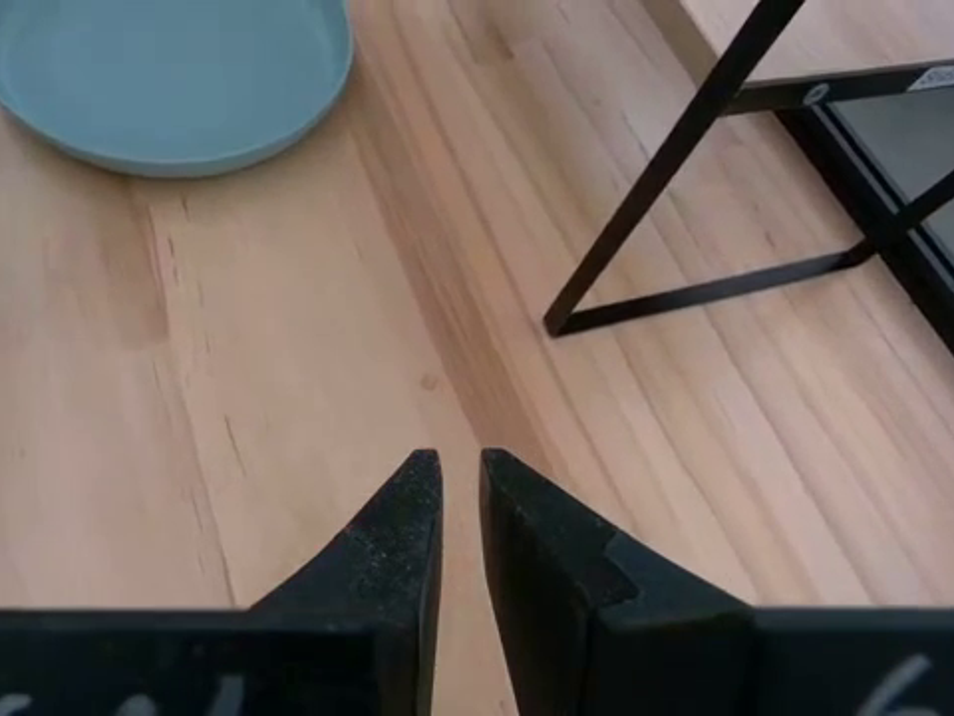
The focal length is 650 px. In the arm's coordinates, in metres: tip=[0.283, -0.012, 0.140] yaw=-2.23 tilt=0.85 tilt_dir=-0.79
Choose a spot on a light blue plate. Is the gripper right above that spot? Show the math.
Light blue plate: pixel (173, 88)
Spot straight below the gripper: (375, 593)
Error right in the picture ≈ -0.110 m
Error up in the picture ≈ 0.240 m
Picture right, in the arm's axes = (cos(yaw), sin(yaw)) = (cos(-2.23), sin(-2.23)) = (-0.612, -0.790)
Picture up, in the arm's axes = (-sin(yaw), cos(yaw)) = (0.790, -0.612)
Move = error right × picture right + error up × picture up = -0.110 × (-0.612, -0.790) + 0.240 × (0.790, -0.612) = (0.257, -0.060) m
Goal = tip + move = (0.283, -0.012) + (0.257, -0.060) = (0.540, -0.072) m
Distance to move = √(0.257² + (-0.060)²) = 0.264 m
Lined up (within 0.02 m)? 0.264 ≥ 0.02, so no
